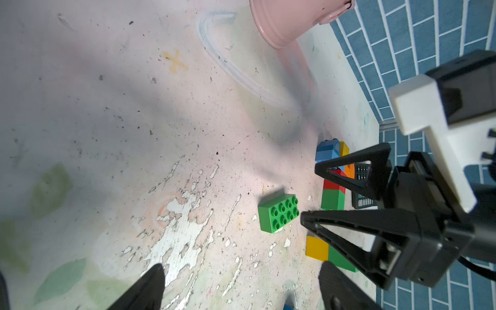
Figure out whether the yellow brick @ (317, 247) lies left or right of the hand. right
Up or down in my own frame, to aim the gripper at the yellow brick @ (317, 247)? down
